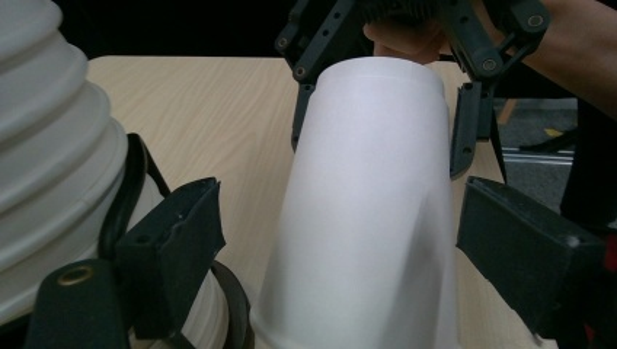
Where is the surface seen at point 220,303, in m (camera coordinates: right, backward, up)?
(-0.048, -0.173, -0.071)

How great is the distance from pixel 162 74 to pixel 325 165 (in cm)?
45.0

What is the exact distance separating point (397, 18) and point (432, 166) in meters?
0.099

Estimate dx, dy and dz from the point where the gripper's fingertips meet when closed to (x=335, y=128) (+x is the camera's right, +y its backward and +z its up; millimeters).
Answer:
(0, -4, 25)

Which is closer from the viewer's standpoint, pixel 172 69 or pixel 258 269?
pixel 258 269

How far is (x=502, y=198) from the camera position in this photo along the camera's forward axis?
0.243 feet

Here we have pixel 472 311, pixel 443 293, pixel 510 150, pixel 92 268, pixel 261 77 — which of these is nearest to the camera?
pixel 92 268

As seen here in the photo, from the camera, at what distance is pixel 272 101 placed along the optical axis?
396mm

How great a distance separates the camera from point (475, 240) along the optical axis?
8.1cm

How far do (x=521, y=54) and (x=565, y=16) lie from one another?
0.119 meters

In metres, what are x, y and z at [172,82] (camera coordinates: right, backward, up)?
(-0.197, -0.455, 0.134)

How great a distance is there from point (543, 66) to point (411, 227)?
19.9 centimetres

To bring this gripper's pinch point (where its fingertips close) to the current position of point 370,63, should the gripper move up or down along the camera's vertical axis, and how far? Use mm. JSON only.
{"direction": "up", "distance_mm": 50}

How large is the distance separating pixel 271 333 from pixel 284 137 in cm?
25.0

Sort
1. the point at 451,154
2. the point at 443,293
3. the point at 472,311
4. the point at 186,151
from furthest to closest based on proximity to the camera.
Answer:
the point at 186,151 > the point at 472,311 > the point at 451,154 > the point at 443,293

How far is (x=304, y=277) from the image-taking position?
105mm

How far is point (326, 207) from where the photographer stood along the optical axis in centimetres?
11.0

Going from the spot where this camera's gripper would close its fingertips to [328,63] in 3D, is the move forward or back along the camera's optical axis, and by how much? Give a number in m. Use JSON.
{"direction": "forward", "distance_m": 0.049}

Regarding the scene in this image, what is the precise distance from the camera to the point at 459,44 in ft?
0.439

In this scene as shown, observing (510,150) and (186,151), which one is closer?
(186,151)

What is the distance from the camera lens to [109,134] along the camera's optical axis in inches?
4.02

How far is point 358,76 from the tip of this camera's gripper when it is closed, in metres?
0.046

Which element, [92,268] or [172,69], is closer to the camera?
[92,268]

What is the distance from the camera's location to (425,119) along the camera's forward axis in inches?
4.58

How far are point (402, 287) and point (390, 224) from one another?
2.0cm

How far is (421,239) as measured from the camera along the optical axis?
0.106 meters

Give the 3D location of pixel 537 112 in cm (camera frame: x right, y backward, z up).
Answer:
(101.1, -138.3, 27.4)
